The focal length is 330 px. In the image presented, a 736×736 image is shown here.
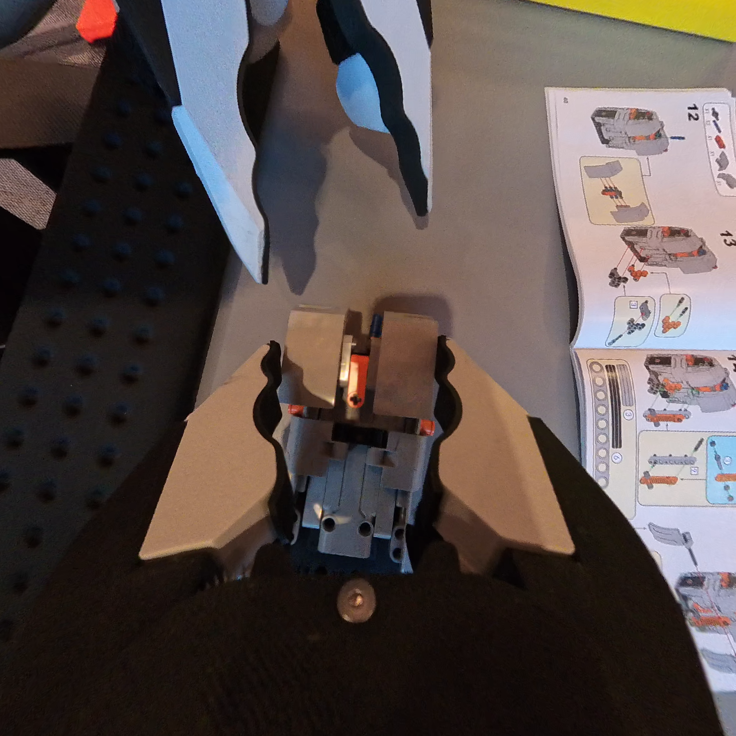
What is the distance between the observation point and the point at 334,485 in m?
0.145

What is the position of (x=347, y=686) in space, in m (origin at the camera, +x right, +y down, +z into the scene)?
(-0.003, 0.041, 0.042)

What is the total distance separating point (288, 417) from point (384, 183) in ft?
0.527

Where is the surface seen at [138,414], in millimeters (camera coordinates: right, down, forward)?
(-119, 24, 168)

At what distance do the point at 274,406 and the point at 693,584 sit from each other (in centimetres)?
24.9

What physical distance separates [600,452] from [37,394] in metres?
0.305

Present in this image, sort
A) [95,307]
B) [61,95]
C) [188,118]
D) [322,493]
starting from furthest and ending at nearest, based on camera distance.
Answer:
[61,95], [95,307], [322,493], [188,118]

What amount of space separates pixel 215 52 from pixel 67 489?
198 mm

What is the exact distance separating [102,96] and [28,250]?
109mm

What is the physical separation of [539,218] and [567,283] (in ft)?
0.151

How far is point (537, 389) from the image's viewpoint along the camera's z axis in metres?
0.200

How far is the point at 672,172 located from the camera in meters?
0.222

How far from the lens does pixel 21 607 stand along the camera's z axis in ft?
0.495

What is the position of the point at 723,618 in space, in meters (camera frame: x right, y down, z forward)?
(0.194, 0.137, 0.182)

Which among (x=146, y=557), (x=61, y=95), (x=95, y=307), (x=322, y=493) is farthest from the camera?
(x=61, y=95)

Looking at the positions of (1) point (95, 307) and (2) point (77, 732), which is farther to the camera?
(1) point (95, 307)

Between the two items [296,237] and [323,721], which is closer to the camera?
[323,721]

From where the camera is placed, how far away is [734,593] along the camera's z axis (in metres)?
0.184

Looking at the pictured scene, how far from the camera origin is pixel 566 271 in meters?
0.212

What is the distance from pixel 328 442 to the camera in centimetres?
14.1

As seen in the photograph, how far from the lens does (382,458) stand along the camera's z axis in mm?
142

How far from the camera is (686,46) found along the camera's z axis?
240mm
